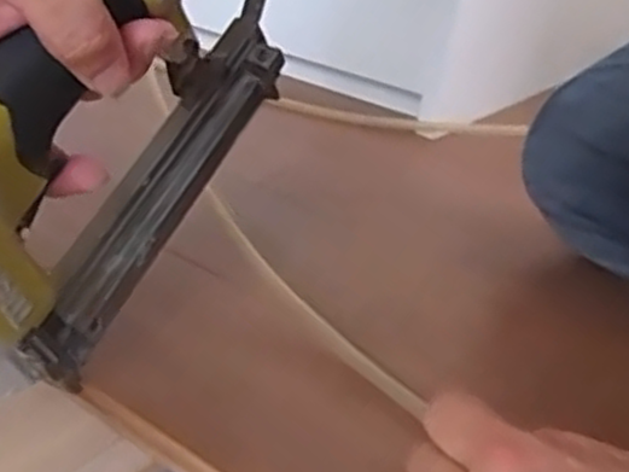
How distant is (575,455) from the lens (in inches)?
11.78

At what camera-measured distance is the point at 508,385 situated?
0.471m

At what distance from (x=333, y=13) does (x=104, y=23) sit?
1.440ft

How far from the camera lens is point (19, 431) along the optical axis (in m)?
0.394

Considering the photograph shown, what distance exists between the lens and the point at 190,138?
0.428m

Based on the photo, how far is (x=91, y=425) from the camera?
0.405 metres

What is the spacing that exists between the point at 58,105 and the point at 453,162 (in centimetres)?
50.3

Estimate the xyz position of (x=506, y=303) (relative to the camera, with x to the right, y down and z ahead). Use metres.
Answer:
(0.114, 0.040, 0.535)

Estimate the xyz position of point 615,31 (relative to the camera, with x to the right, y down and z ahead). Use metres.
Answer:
(0.406, -0.278, 1.188)

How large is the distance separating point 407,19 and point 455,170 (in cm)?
14.0

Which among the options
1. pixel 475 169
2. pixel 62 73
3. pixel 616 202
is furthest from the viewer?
pixel 475 169

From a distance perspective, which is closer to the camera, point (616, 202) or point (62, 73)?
point (62, 73)

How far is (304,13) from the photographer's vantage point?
0.719m

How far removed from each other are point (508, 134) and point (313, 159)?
185 mm

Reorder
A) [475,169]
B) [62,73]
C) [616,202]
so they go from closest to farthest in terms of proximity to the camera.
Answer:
[62,73] → [616,202] → [475,169]

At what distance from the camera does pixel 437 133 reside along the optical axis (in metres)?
0.806

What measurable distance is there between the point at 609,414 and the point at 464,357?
0.077m

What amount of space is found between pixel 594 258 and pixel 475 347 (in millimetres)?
135

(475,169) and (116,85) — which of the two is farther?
(475,169)

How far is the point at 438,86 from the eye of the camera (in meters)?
0.800

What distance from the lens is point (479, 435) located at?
31.3cm

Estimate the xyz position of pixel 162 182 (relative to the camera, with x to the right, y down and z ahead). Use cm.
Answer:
(-7.4, -2.6, 41.7)
